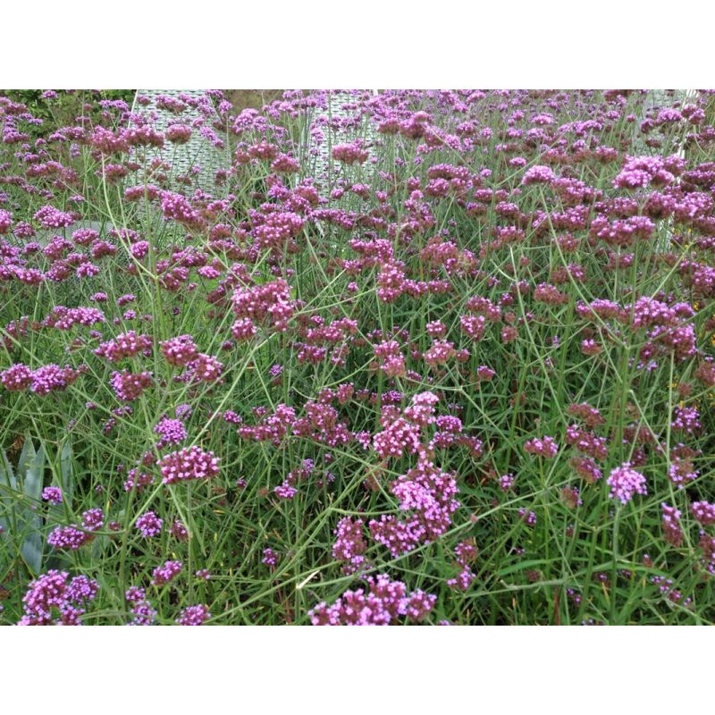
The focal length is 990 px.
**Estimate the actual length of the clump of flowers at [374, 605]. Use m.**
0.100 m

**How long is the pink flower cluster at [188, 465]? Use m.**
0.048 m

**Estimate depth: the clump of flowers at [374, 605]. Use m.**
0.758 m

